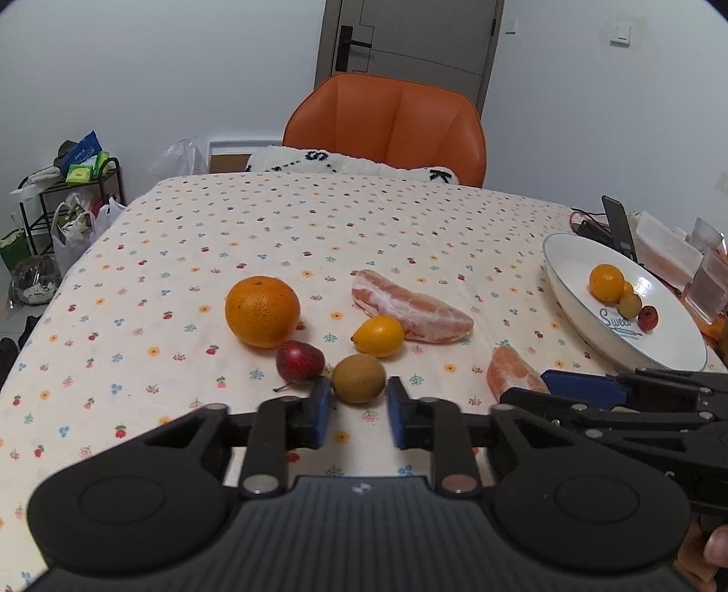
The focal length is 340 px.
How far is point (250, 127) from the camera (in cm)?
139.4
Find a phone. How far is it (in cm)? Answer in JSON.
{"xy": [615, 212], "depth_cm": 39.4}
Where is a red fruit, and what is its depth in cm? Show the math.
Location: (299, 362)
Opposite edges: (276, 363), (324, 359)
Apparent size = √((324 - 276)² + (363 - 359)²) = 48 px
Physical size ≈ 2.4 cm
Distance from the camera = focal length · physical size / apparent size = 340 · 2.4 / 48 = 17.0 cm
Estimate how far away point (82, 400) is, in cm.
13.3
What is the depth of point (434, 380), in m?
0.19
